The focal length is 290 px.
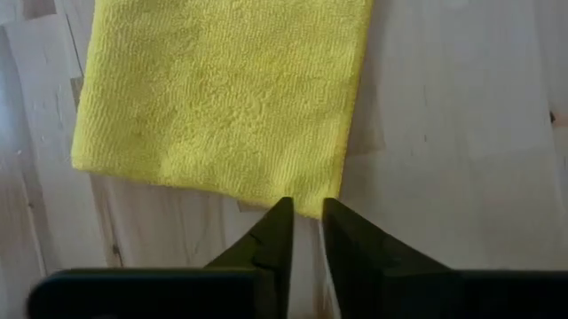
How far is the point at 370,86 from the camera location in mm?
164

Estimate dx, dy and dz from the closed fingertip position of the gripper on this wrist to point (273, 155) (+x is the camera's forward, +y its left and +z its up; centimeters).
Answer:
(4.5, 1.7, 2.3)

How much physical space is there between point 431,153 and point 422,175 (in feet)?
0.045

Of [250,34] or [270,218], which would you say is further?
[250,34]

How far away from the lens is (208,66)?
150mm

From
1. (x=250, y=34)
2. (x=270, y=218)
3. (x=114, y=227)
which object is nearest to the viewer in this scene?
(x=270, y=218)

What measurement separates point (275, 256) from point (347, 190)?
111 mm

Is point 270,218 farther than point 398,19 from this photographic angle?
No

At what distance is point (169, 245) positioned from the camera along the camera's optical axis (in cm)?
17.6

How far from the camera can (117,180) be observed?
0.176 meters

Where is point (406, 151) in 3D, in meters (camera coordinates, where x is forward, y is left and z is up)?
(0.164, -0.069, 0.006)

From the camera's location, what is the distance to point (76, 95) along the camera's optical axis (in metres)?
0.175

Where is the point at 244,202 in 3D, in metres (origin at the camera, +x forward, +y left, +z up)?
(0.171, 0.025, -0.024)

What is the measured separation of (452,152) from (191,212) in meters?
0.157

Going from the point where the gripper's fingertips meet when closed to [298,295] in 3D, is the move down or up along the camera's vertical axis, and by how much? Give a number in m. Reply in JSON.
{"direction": "down", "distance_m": 0.061}

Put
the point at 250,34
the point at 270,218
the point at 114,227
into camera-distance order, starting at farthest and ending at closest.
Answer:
the point at 114,227 > the point at 250,34 > the point at 270,218

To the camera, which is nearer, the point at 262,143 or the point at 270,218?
the point at 270,218

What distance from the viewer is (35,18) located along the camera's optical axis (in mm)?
175

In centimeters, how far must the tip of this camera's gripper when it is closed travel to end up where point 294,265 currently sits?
7.5

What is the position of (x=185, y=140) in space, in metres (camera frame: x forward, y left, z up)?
(0.153, 0.053, 0.012)

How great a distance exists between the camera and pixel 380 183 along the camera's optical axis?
0.544 ft

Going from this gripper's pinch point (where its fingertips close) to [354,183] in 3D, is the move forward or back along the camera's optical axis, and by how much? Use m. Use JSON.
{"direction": "forward", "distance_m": 0.057}

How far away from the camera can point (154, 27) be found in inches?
5.74

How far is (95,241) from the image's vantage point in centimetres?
17.9

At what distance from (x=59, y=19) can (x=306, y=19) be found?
15.1 cm

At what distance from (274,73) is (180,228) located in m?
0.107

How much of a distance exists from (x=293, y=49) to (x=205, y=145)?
69 mm
